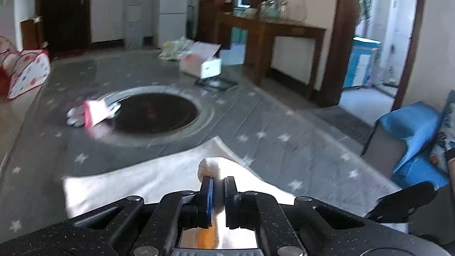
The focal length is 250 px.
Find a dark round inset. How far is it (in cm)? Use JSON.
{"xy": [147, 112], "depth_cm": 56.8}
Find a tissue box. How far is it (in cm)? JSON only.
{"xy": [191, 65], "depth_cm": 79.1}
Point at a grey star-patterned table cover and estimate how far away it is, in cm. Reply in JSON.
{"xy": [294, 156], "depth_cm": 44.8}
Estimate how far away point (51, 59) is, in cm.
323.7
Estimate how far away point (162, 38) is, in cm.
391.2
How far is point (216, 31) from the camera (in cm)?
238.7
